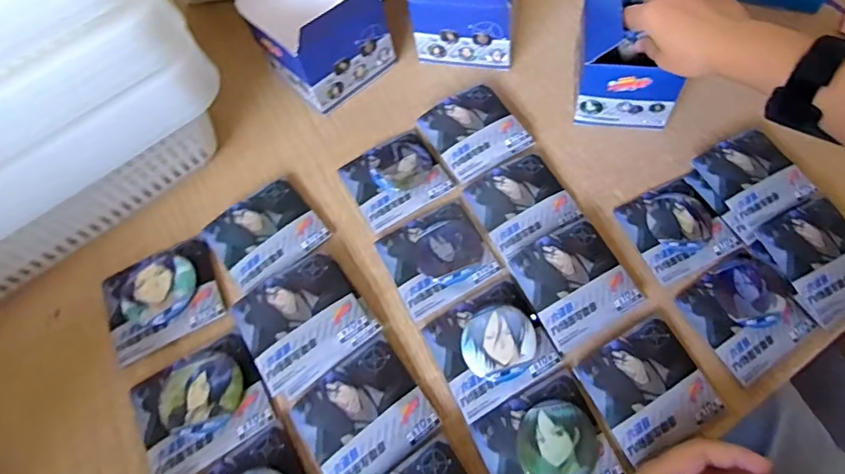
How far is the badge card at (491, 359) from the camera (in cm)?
40.3
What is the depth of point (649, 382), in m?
0.385
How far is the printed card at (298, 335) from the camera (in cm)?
41.0
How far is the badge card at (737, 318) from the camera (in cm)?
41.7
